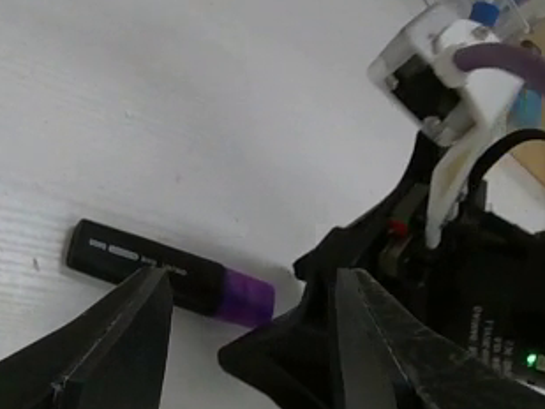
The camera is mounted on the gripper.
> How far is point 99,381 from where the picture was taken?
3.6 inches
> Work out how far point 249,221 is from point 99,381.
11.3 inches
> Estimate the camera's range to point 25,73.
12.7 inches
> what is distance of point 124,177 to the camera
13.3 inches
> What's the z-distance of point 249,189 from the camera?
15.2 inches
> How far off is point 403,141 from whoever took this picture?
19.3 inches
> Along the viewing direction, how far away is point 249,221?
14.9 inches
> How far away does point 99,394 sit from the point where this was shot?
3.6 inches
